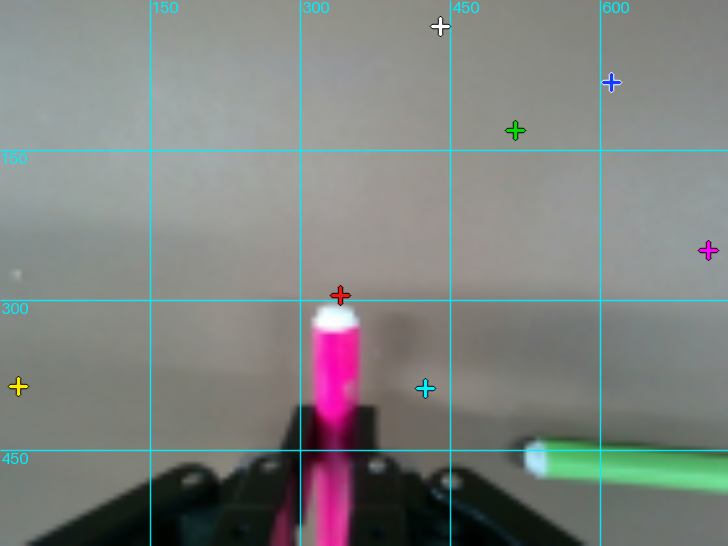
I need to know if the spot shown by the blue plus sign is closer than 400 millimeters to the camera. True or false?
True.
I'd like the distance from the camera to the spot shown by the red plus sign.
The spot shown by the red plus sign sits about 193 millimeters away.
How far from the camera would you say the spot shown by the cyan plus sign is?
That's 196 millimeters.
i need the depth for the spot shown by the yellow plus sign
Approximately 206 millimeters.
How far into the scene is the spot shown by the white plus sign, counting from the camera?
About 178 millimeters.
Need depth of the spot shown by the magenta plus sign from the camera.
Roughly 183 millimeters.
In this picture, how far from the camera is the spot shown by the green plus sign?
The depth is 181 millimeters.
